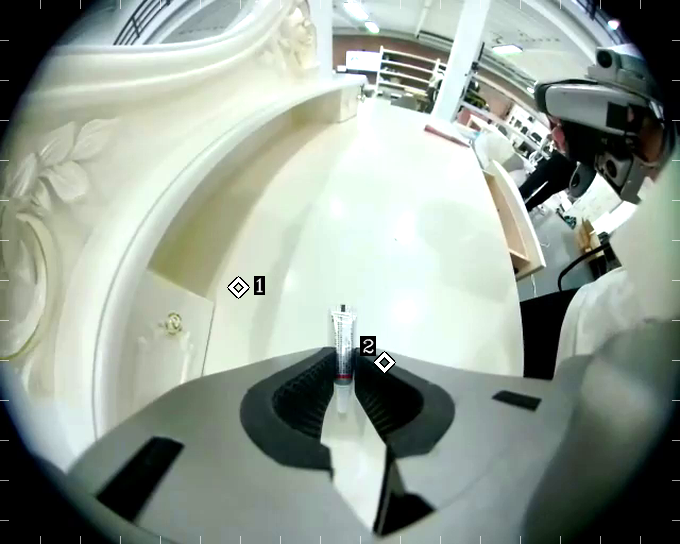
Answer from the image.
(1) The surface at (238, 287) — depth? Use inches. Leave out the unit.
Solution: 5.1
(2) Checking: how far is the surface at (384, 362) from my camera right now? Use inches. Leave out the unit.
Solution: 3.1
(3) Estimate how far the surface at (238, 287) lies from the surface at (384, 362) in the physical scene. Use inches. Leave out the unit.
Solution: 5.2
